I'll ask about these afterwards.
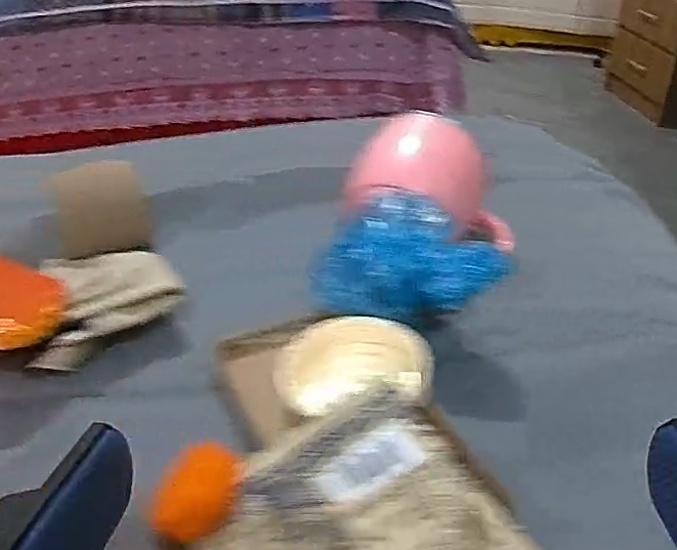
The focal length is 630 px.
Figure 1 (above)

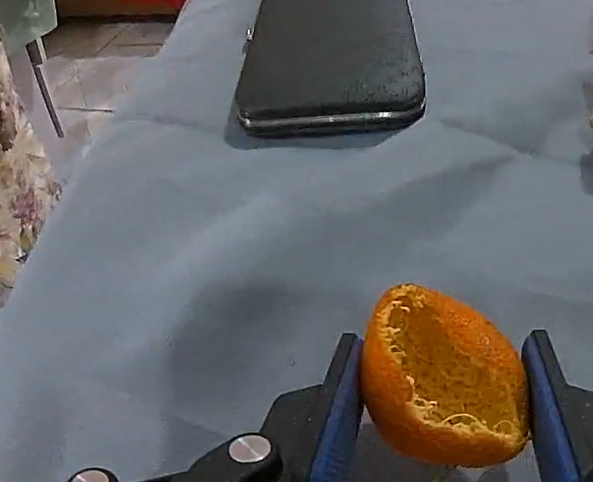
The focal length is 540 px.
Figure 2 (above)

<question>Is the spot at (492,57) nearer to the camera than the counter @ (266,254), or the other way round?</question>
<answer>the counter @ (266,254)</answer>
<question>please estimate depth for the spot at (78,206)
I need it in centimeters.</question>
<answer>20.9 cm</answer>
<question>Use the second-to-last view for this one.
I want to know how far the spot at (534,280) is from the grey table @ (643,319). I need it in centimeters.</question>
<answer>6.8 cm</answer>
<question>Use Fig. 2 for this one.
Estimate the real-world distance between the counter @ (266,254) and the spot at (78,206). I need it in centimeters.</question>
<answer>9.1 cm</answer>
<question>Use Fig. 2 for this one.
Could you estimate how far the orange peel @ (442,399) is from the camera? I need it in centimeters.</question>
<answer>9.8 cm</answer>
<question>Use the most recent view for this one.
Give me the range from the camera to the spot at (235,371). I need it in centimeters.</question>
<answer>15.1 cm</answer>
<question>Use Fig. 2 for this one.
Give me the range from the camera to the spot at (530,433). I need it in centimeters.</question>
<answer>9.4 cm</answer>
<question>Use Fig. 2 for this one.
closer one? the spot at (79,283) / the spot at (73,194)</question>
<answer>the spot at (79,283)</answer>
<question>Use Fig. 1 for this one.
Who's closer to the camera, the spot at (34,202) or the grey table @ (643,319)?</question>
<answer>the grey table @ (643,319)</answer>
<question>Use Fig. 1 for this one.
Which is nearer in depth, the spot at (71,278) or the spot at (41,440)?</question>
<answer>the spot at (41,440)</answer>
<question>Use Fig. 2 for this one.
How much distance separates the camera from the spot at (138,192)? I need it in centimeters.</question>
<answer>21.0 cm</answer>
